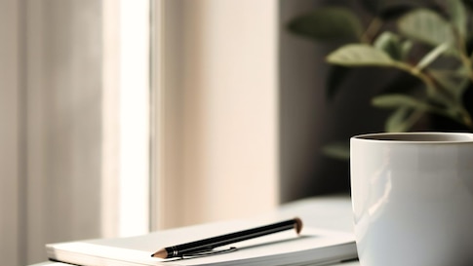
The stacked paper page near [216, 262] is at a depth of 30.0 inches.
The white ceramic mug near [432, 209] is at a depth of 28.0 inches.
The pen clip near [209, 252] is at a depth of 31.1 inches.
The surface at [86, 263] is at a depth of 31.8 inches.
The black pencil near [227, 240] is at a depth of 31.3 inches.
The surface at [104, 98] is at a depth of 41.0 inches.
